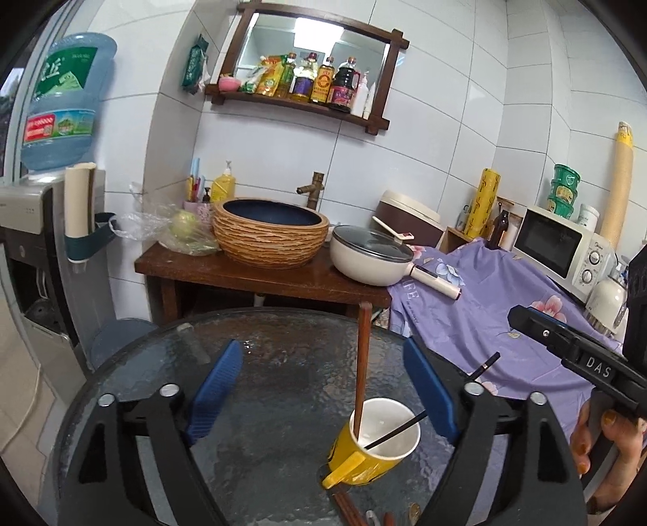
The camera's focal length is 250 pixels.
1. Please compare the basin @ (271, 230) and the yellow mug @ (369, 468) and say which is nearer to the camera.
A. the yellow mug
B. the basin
A. the yellow mug
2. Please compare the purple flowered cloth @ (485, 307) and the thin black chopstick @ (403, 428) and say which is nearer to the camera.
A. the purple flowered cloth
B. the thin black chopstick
B. the thin black chopstick
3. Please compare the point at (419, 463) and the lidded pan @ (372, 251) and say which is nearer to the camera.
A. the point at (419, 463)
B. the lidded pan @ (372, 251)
A. the point at (419, 463)
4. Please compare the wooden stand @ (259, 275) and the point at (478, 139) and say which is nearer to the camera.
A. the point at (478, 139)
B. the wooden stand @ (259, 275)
B. the wooden stand @ (259, 275)
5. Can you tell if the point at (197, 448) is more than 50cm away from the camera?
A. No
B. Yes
A. No
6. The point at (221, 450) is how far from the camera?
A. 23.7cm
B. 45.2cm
A. 23.7cm
